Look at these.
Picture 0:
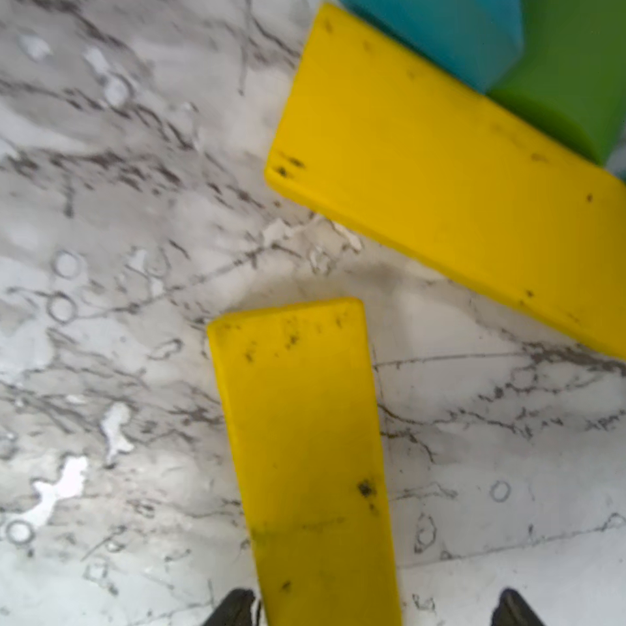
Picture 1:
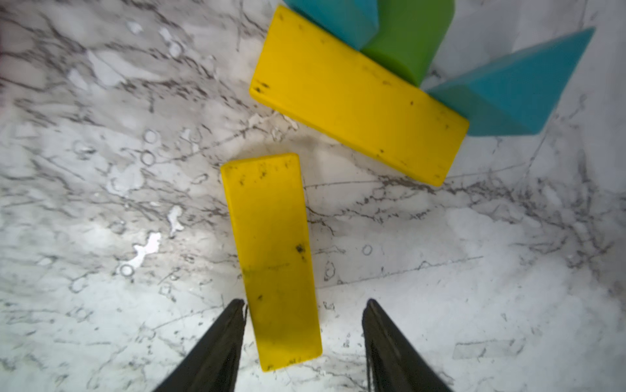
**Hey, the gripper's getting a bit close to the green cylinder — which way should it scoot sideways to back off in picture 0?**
left

